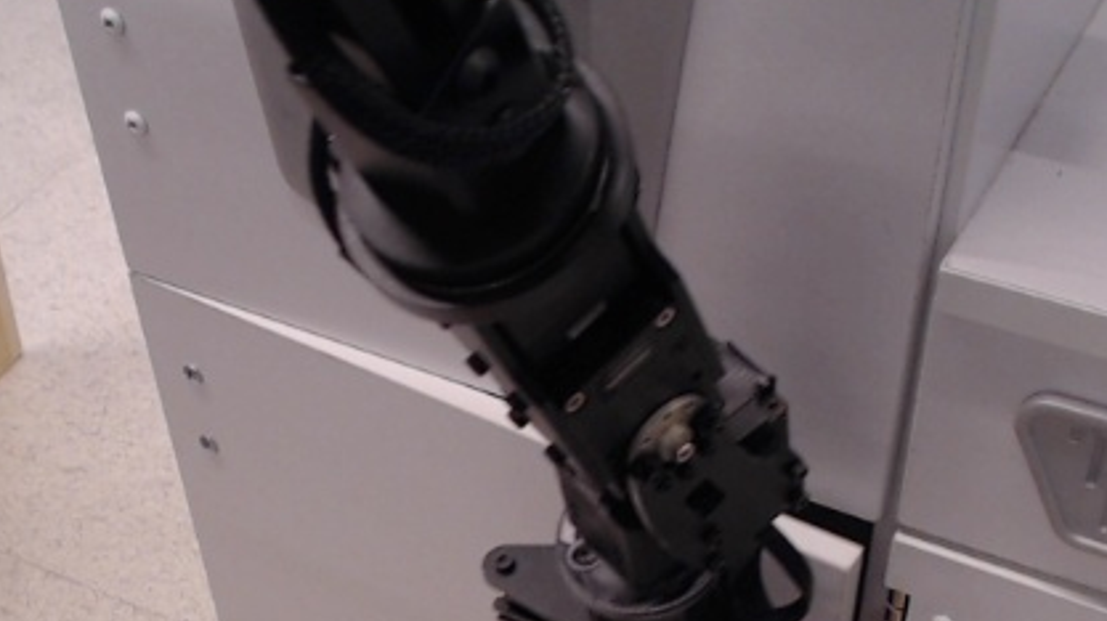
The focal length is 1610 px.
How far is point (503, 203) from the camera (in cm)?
23.8
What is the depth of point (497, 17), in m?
0.218
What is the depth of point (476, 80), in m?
0.221
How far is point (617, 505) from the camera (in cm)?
34.2
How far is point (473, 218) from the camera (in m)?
0.234
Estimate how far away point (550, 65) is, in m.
0.233
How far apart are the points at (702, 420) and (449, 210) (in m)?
0.094
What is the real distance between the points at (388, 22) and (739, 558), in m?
0.224
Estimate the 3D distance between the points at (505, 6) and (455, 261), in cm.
4.0
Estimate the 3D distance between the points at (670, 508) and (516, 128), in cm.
11.1
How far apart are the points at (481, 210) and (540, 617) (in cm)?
21.8
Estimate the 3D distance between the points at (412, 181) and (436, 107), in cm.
1.7
